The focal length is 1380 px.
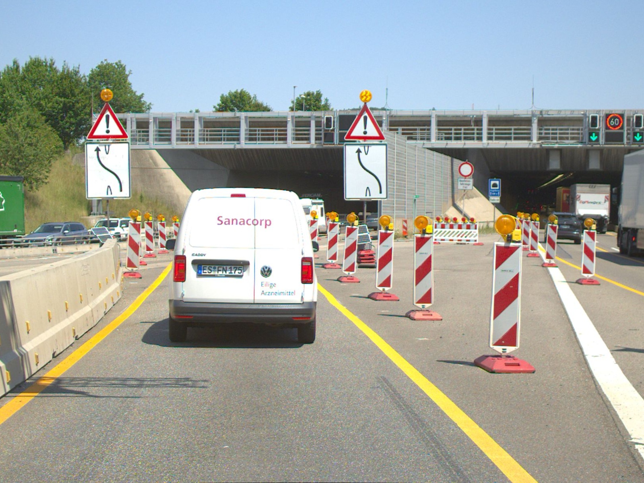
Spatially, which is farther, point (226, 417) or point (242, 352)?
point (242, 352)

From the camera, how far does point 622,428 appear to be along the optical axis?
33.5ft

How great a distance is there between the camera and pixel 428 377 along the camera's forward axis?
43.0 feet

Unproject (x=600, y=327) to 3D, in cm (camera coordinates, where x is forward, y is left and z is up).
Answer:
(1960, -394, -121)

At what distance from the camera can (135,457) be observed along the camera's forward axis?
337 inches

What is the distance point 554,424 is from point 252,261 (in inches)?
227

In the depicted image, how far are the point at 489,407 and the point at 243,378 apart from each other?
276cm

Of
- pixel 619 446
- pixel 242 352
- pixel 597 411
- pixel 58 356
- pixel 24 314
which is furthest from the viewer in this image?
pixel 242 352

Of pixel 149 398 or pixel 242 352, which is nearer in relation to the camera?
pixel 149 398

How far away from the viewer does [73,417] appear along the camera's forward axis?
10328 millimetres

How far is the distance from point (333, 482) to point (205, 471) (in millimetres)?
793

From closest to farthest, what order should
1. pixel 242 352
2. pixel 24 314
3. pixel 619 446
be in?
pixel 619 446, pixel 24 314, pixel 242 352

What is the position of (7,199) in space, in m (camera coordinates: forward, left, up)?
(73.21, 16.78, 2.20)

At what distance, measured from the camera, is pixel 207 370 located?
43.9ft

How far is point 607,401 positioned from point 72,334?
19.8ft

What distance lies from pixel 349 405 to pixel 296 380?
5.24 ft

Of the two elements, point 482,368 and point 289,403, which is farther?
point 482,368

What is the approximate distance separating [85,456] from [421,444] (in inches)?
86.9

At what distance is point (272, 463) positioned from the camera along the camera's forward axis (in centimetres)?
840

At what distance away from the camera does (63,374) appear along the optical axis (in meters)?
12.9

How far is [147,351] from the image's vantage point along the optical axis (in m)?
15.1

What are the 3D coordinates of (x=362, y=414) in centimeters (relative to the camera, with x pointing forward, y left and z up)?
(1055, -31, -132)

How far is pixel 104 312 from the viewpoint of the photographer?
1826 cm
